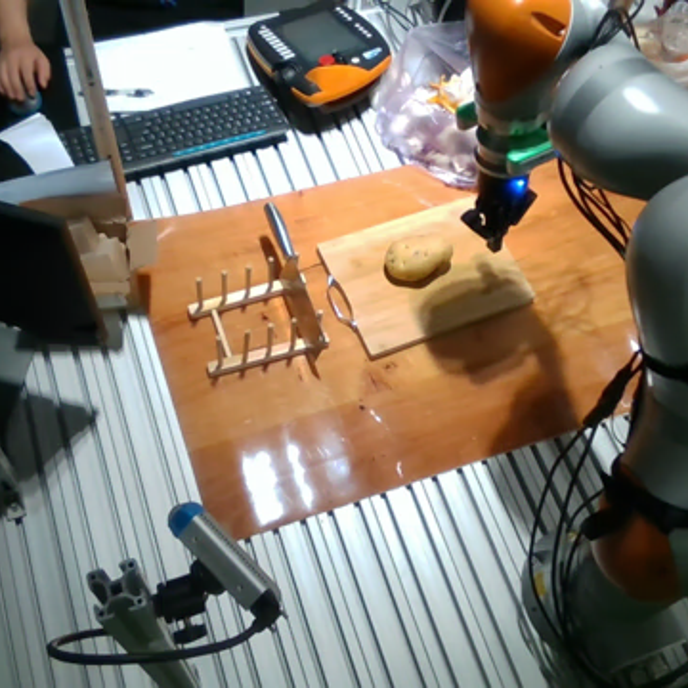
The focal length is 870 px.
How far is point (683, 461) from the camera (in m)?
0.904
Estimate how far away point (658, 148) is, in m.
0.873
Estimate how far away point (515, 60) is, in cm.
102.5
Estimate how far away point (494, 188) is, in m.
1.220
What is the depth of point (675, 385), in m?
0.871
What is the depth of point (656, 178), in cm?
89.4
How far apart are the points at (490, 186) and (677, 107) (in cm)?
37.7
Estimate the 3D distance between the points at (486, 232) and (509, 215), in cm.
4.3
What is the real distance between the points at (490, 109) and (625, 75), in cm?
24.6
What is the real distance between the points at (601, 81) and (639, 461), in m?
0.408
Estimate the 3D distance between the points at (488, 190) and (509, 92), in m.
0.183
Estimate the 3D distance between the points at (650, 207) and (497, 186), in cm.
42.0
